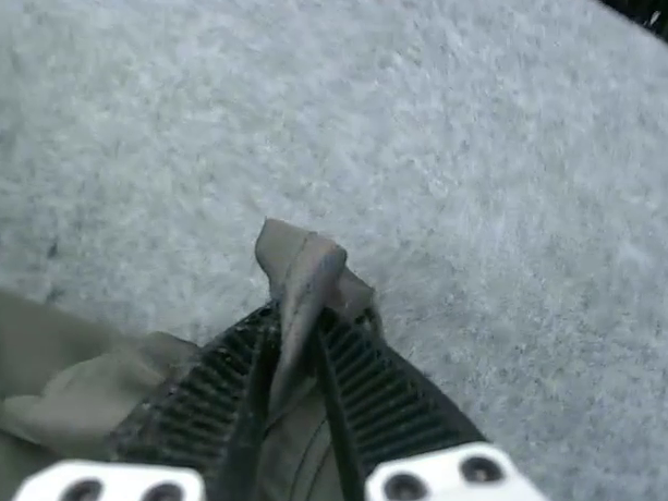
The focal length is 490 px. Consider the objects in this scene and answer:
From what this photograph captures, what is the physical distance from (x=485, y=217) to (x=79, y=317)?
6.68 inches

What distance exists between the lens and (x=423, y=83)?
22.6 cm

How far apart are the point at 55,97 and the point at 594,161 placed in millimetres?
238

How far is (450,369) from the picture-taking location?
20.6 cm

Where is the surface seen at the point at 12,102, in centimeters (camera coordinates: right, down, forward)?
(-13.2, -6.1, 20.2)

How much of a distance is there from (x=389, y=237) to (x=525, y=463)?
10.8 cm

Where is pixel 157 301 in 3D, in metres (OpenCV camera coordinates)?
(-0.070, 0.020, 0.196)

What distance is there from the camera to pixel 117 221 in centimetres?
20.0

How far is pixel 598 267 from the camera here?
222mm

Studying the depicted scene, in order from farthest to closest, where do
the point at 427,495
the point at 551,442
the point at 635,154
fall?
1. the point at 635,154
2. the point at 551,442
3. the point at 427,495

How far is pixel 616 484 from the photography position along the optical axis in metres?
0.21

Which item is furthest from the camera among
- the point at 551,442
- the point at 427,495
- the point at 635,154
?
the point at 635,154

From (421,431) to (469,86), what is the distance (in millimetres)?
183

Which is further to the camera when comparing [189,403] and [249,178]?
[249,178]

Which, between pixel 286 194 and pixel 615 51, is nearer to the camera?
pixel 286 194

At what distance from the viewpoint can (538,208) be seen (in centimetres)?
22.3

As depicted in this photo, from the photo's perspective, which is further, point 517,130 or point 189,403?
point 517,130

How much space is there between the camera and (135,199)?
202 mm

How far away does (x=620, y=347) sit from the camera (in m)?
0.22

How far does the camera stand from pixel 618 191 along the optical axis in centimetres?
22.9

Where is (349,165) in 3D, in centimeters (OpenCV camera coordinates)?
(0.7, -3.7, 21.6)

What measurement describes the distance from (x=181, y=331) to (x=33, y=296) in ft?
0.19

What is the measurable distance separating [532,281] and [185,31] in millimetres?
187
